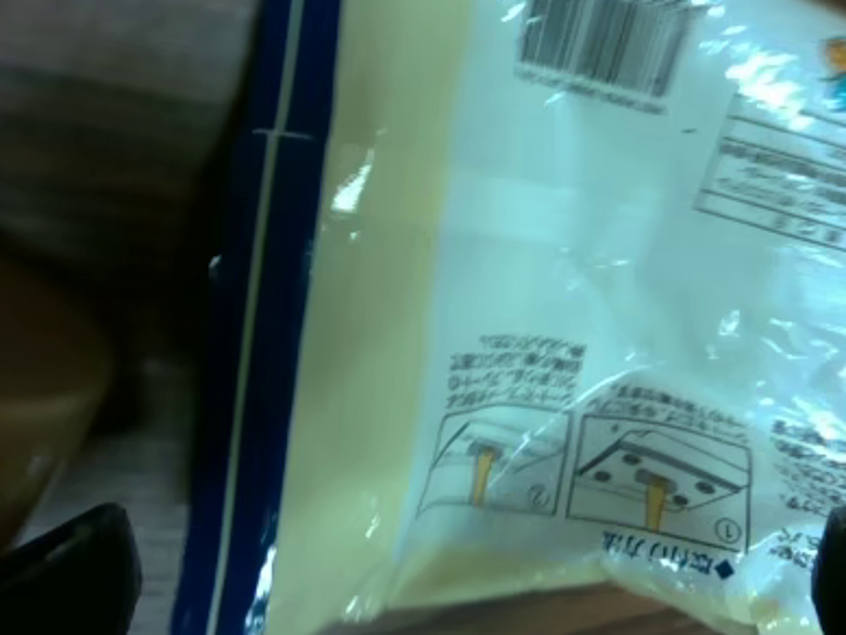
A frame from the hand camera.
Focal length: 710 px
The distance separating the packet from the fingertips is 0.085 m.
